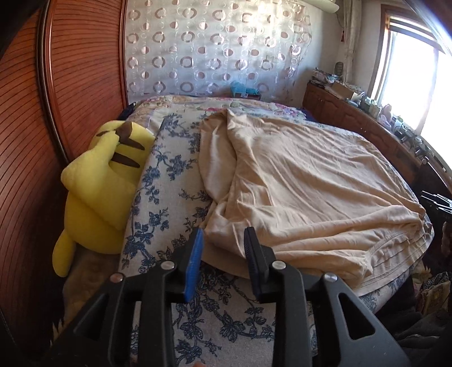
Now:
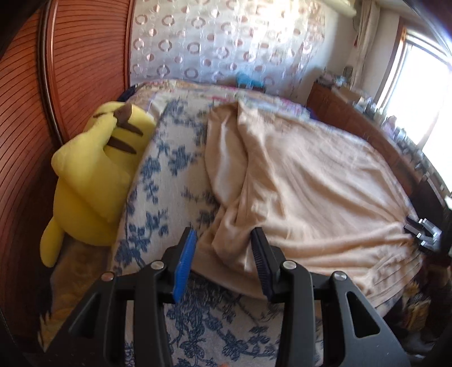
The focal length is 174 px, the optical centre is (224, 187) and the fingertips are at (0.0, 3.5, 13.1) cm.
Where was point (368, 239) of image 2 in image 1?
[363, 222]
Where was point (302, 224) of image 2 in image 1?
[290, 212]
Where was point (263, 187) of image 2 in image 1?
[250, 182]
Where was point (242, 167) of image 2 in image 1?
[231, 167]
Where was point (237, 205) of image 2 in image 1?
[226, 199]
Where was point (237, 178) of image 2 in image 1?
[227, 177]
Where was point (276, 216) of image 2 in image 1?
[263, 205]
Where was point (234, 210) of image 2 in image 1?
[223, 203]
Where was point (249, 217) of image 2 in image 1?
[237, 207]
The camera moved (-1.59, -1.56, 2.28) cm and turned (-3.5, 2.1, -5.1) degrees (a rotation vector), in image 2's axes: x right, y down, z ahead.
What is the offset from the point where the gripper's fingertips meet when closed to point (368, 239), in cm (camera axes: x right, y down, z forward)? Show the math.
Match in image 1: (363, 222)
Lens distortion: too large to triangulate
Depth ≈ 15.7 cm
Right of the camera ≈ 18.4 cm
Down from the camera ≈ 6.6 cm
Offset = (right, down, depth) − fingertips = (18.4, 6.6, 15.7) − (0.0, 3.5, 13.1) = (18.4, 3.1, 2.6) cm
Between the fingers? no
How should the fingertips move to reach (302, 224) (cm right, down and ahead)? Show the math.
Match in image 1: (290, 212)
Lens distortion: too large to triangulate
Depth ≈ 16.7 cm
Right of the camera ≈ 8.3 cm
Down from the camera ≈ 3.9 cm
Offset = (right, down, depth) − fingertips = (8.3, 3.9, 16.7) − (0.0, 3.5, 13.1) = (8.3, 0.4, 3.6) cm
Between the fingers? no
